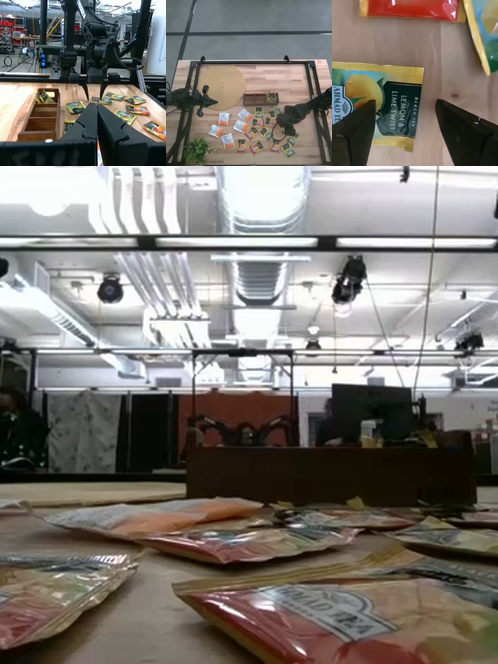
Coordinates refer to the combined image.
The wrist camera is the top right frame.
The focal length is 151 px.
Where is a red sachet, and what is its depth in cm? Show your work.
Position in the image: (409, 8)
Endpoints: (359, 11), (463, 11)
Span in pixels = 463 - 359 = 104 px
Physical span ≈ 6.3 cm
Depth = focal length × physical span / span in pixels = 151 × 6.3 / 104 = 9.1 cm
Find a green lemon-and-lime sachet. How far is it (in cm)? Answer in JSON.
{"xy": [386, 92], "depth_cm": 10.3}
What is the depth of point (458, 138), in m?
0.078
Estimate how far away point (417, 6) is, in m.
0.089
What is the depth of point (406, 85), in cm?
10.1
